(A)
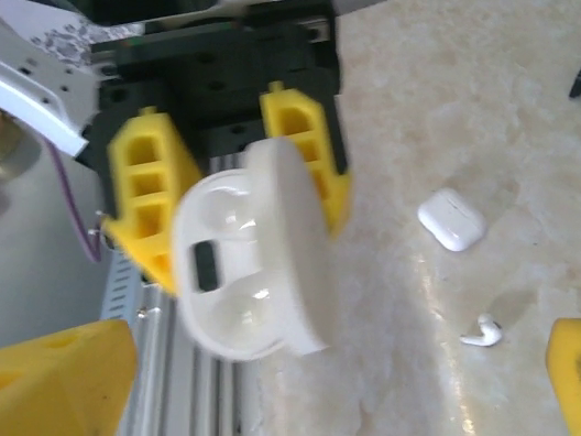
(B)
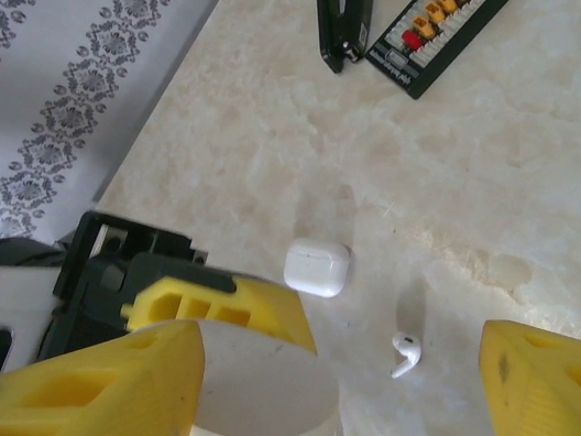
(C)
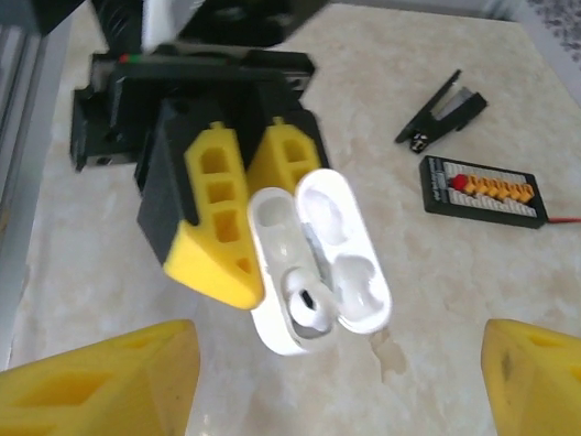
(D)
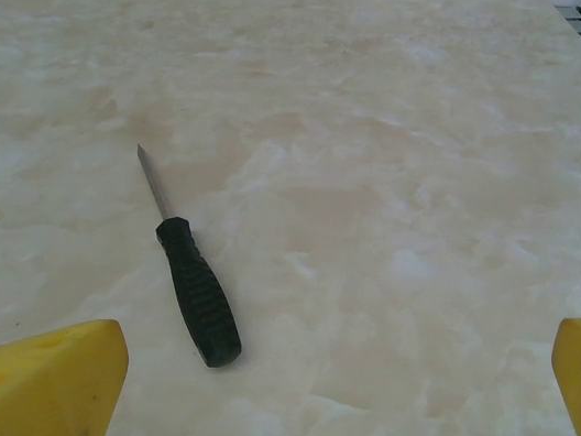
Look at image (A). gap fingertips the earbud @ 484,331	0.277 metres
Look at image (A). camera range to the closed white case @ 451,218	0.385 metres
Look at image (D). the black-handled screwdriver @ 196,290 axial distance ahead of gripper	0.070 metres
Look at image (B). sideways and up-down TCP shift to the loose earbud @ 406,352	0.047 metres to the right; 0.167 metres down
